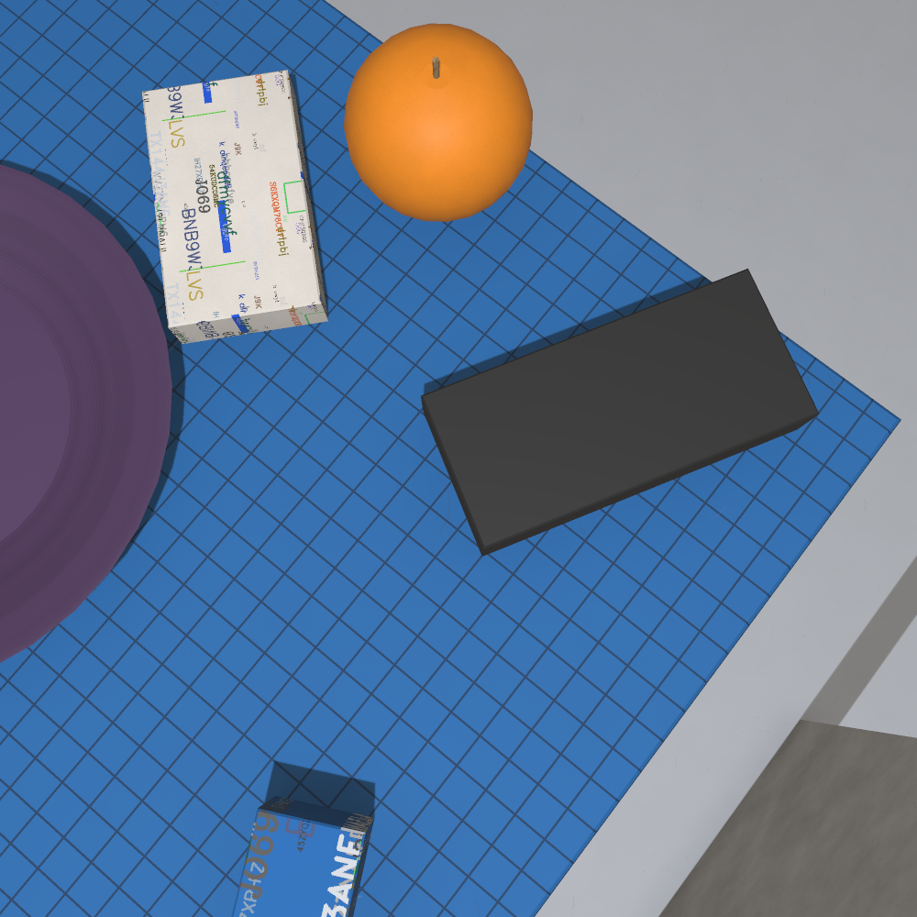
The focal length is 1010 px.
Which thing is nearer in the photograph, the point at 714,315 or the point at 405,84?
the point at 405,84

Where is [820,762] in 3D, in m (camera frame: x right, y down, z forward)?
(0.382, 0.321, 1.065)

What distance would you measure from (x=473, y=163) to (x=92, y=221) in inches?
6.39

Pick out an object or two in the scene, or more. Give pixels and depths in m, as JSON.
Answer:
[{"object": "box", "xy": [233, 207], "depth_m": 0.421}]

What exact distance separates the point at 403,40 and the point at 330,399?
0.14 metres

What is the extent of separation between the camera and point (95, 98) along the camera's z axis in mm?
456

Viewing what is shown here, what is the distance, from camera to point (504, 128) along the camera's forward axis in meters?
0.39

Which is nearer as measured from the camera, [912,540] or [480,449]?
[480,449]

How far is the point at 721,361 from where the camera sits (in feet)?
1.31

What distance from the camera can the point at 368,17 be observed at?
1414 millimetres

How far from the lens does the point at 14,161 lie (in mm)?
450

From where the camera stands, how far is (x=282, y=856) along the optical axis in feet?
1.17

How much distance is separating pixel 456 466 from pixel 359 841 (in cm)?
14.1

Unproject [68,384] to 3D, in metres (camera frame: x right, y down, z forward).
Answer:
(-0.165, -0.031, 0.425)

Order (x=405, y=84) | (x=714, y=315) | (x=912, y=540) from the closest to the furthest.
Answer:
(x=405, y=84)
(x=714, y=315)
(x=912, y=540)

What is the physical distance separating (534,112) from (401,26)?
22.7 centimetres

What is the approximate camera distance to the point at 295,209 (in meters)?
0.42

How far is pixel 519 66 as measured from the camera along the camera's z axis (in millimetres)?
1397
